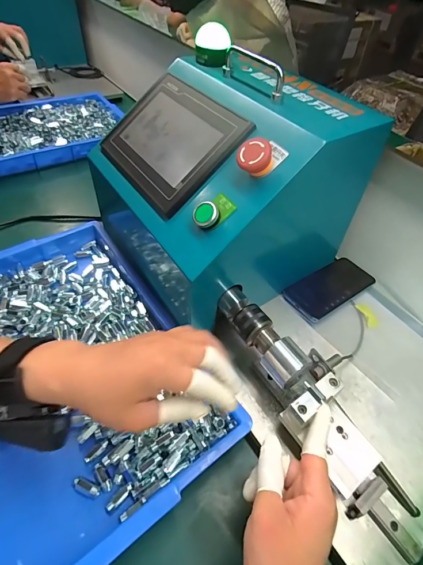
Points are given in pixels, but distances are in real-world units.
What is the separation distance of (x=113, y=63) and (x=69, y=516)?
49.60 inches

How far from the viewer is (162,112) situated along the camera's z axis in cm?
44.2

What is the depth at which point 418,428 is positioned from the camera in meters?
0.405

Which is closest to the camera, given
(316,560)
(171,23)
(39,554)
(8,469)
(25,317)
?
(316,560)

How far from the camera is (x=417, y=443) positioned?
1.294 ft

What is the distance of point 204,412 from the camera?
1.034 feet

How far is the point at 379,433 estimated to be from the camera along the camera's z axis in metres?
0.399

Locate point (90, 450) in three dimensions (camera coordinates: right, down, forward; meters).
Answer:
(-0.132, 0.183, 0.393)

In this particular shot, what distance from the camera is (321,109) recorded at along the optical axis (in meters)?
0.382

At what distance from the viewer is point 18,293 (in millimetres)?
509

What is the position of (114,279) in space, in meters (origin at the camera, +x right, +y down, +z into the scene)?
(-0.155, -0.008, 0.550)

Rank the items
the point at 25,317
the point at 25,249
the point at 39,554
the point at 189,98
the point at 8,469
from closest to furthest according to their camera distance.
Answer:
the point at 39,554
the point at 8,469
the point at 189,98
the point at 25,317
the point at 25,249

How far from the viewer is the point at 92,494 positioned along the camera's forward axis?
371mm

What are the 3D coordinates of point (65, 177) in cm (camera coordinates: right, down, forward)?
(-34.0, -24.8, 77.7)

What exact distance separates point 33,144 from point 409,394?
91.8 cm

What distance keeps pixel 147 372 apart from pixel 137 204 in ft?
0.740

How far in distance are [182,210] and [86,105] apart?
2.560 feet

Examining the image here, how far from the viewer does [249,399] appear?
1.373ft

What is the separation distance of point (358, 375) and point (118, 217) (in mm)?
469

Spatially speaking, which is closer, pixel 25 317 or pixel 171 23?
pixel 25 317

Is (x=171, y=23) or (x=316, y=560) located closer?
(x=316, y=560)

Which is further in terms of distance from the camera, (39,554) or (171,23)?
(171,23)

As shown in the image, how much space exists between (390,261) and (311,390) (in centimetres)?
29.0
